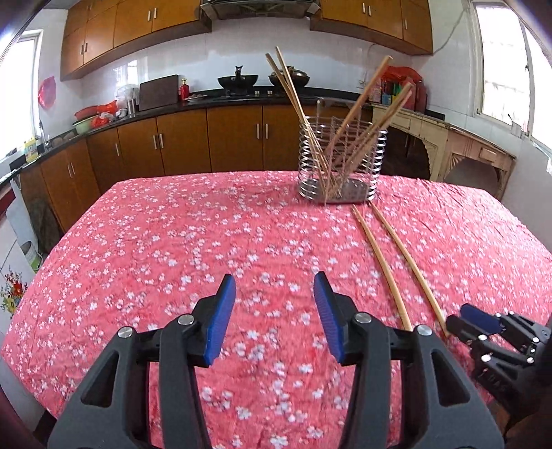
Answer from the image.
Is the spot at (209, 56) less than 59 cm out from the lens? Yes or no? No
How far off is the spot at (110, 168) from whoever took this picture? The camera is 130 cm from the spot at (110, 168).
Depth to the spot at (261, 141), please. I'd say 133 cm.
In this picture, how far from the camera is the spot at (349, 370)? Its depth is about 13 cm.
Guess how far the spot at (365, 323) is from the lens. That's 7 cm.
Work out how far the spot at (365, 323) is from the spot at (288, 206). Around 27 cm, point to point.
